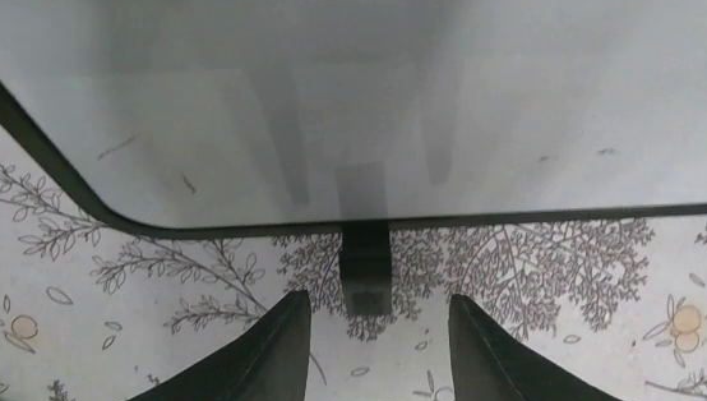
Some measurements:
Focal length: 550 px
Input: Which is further off, pixel (648, 254) or pixel (189, 171)?
Output: pixel (648, 254)
Input: Determine whether pixel (608, 193) is positioned farther from the camera than pixel (514, 92).
Output: yes
Input: Guess how far pixel (269, 105) is from the lens. Give it in cm.
Output: 10.1 cm
Input: How far does pixel (189, 171) sit from pixel (514, 92) (cm)?
Output: 6.8 cm
Input: From the camera, how far is pixel (52, 121) (cm)?
Output: 10.3 cm
Input: Any idea how far pixel (52, 121) is from pixel (207, 164) (cm)?
Output: 2.8 cm
